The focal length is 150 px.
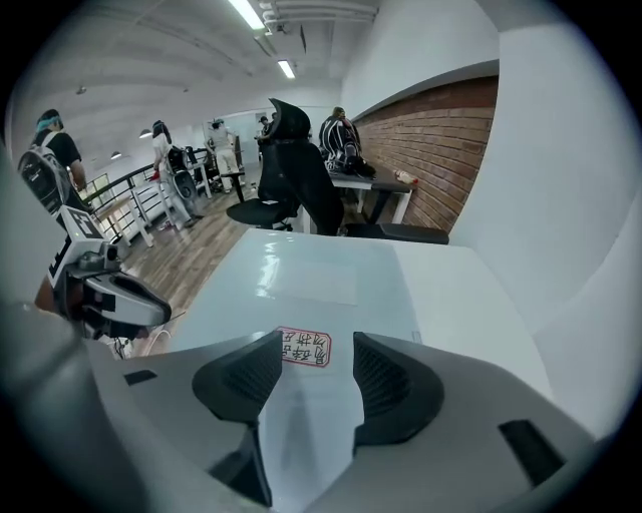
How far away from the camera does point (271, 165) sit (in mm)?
1317

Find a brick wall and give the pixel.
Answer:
(452,150)

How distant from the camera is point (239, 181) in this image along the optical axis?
1.133m

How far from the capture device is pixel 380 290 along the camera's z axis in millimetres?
227

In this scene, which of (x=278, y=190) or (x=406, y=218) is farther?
(x=278, y=190)

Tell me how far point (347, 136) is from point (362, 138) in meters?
1.814

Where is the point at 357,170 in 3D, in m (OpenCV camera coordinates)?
(0.267, -0.592, 0.945)

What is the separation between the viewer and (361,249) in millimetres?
299

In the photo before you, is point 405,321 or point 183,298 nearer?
point 405,321

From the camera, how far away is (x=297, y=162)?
59.2 centimetres

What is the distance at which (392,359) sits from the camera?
0.210 ft

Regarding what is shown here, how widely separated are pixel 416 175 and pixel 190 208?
9.425 ft

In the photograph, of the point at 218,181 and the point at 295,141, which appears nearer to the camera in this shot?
the point at 295,141

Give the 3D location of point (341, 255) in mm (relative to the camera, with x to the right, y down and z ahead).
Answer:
(42, -1, 279)

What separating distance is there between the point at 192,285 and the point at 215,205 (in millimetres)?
1957

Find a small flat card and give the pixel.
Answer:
(302, 345)

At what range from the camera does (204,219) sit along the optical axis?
2001 millimetres

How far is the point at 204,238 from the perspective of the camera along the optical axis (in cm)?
161.1

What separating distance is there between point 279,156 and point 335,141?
2.313 feet
